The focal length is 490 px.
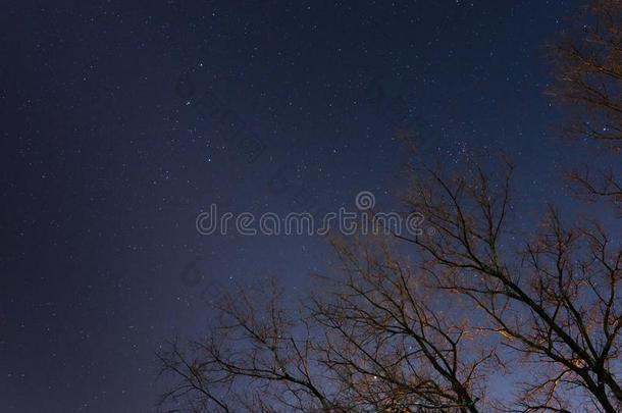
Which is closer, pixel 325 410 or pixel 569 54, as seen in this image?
pixel 325 410

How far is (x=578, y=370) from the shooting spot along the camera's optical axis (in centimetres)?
671

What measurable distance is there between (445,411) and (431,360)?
1.02 metres

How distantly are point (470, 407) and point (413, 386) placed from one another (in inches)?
33.8

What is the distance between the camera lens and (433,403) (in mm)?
6156

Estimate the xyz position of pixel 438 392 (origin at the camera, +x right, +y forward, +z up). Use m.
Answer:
(1.69, 6.47, -2.45)

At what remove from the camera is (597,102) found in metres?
7.35

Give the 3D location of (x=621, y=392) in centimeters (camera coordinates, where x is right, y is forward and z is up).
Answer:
(404, 637, -241)

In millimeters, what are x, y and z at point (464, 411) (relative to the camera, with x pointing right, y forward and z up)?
(2051, 6543, -2739)

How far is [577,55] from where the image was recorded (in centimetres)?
739

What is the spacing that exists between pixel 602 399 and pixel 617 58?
4.82m

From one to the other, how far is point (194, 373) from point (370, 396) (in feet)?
10.3

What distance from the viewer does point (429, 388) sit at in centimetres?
654

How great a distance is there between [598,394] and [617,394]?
224mm

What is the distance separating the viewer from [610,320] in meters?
7.05

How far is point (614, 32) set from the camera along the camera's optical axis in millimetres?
7125

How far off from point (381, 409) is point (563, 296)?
3333 millimetres

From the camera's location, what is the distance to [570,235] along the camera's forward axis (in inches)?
289

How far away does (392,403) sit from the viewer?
19.6 feet
